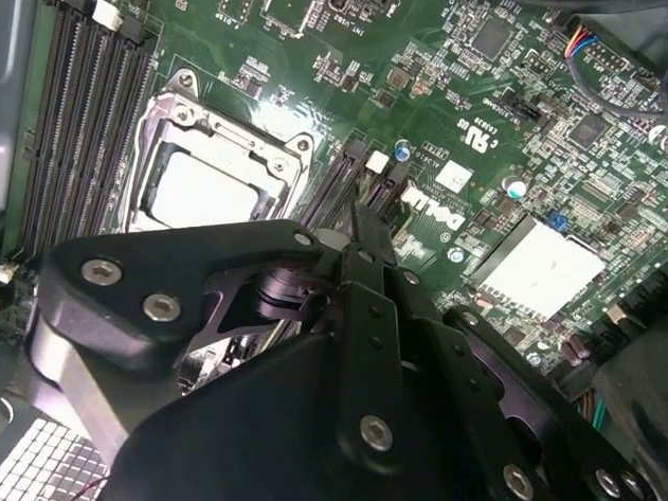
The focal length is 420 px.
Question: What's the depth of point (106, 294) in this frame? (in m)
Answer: 0.069m

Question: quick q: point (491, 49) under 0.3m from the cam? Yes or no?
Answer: yes

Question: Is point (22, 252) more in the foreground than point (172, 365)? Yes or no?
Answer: no

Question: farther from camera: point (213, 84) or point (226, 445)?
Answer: point (213, 84)

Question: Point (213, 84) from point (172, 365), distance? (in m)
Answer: 0.140m

